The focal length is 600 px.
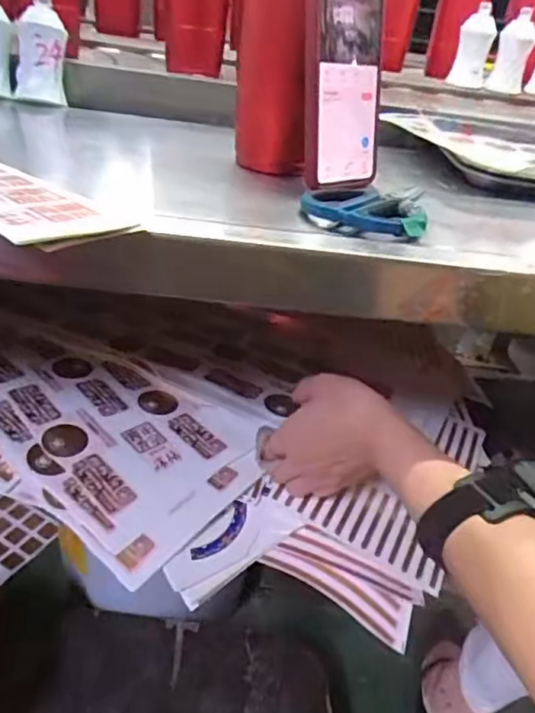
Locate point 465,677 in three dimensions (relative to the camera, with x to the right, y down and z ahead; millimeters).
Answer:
(243, 395, 738)

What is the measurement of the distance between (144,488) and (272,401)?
0.169 metres

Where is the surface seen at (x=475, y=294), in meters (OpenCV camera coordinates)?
(0.131, -0.039, 0.377)

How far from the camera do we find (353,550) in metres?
0.501

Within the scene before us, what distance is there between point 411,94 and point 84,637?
0.942 m

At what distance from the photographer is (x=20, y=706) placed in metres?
0.667

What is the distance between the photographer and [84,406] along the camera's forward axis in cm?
56.3

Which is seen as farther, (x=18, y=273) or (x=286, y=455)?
(x=286, y=455)

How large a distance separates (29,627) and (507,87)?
1.094 metres

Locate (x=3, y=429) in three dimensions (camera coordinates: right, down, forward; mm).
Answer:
(-233, 64, 523)

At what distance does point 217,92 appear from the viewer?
0.751 meters

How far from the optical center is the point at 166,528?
482mm

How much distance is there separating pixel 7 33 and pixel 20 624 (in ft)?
2.309

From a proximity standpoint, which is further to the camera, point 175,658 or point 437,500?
point 175,658

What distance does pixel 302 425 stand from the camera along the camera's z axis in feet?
1.553

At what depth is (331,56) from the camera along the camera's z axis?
1.491 feet

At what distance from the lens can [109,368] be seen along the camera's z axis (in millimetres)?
621

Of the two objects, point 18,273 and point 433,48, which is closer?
point 18,273

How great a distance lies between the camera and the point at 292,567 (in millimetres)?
492

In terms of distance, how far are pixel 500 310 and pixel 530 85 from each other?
0.823 metres

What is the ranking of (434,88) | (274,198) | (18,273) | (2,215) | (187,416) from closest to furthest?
(2,215), (18,273), (274,198), (187,416), (434,88)

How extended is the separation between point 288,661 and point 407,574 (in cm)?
36.1

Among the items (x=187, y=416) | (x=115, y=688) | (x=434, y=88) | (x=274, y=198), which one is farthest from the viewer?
(x=434, y=88)
